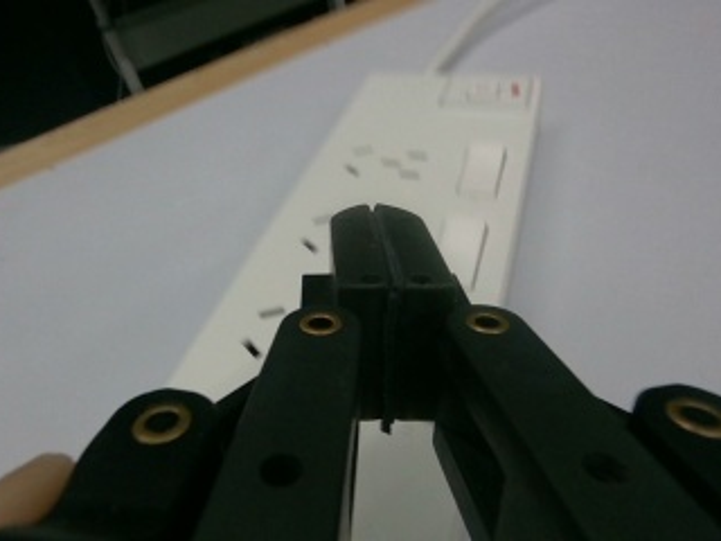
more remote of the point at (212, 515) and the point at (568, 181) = the point at (568, 181)
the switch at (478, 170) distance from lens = 192 mm
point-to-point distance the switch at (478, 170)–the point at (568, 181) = 53 mm
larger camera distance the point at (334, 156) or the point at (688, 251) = the point at (334, 156)
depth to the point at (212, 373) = 143 mm
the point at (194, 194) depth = 252 mm
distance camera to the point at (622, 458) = 54 mm
